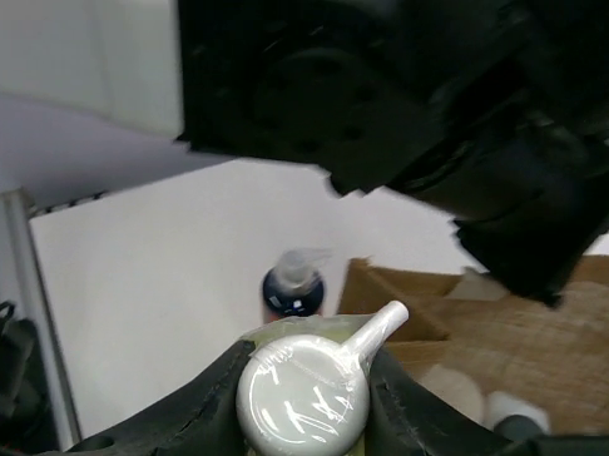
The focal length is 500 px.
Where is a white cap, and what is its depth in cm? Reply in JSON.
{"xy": [302, 392], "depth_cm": 11.0}
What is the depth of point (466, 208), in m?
0.197
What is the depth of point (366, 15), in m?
0.119
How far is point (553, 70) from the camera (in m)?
0.143
